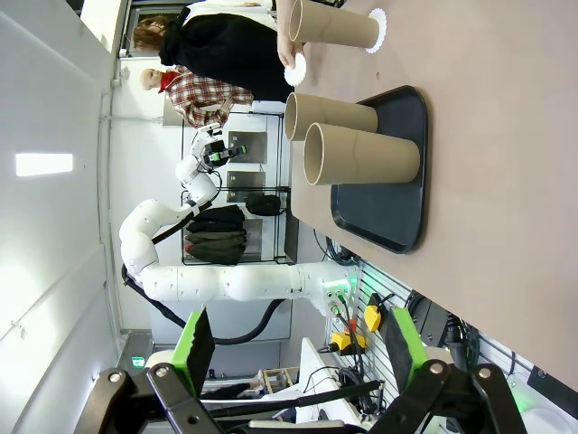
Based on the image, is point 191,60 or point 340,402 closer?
point 340,402

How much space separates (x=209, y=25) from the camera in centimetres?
163.8

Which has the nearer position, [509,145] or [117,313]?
[509,145]

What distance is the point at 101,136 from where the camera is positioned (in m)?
3.63

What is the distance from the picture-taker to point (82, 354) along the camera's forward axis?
114.02 inches

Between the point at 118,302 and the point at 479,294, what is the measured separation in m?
4.86

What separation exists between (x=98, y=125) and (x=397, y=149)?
166.06 inches

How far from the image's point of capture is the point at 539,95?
9.48 inches

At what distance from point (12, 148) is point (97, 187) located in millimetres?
1936

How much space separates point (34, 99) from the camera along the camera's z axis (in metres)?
1.98

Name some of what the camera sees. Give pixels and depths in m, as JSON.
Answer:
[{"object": "cups", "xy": [334, 25], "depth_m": 0.500}, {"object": "table", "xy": [506, 181], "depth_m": 0.300}]

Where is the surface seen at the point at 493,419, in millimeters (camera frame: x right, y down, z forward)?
(58, 56, 69)

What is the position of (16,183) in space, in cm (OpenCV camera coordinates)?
(-208.4, -32.1, 185.1)

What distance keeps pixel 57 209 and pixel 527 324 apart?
3390mm

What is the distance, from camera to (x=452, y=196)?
391 millimetres

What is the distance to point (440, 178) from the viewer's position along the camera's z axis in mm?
414

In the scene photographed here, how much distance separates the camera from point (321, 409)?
1.06m

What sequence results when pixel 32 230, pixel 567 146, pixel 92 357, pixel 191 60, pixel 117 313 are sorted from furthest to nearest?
pixel 117 313
pixel 92 357
pixel 32 230
pixel 191 60
pixel 567 146
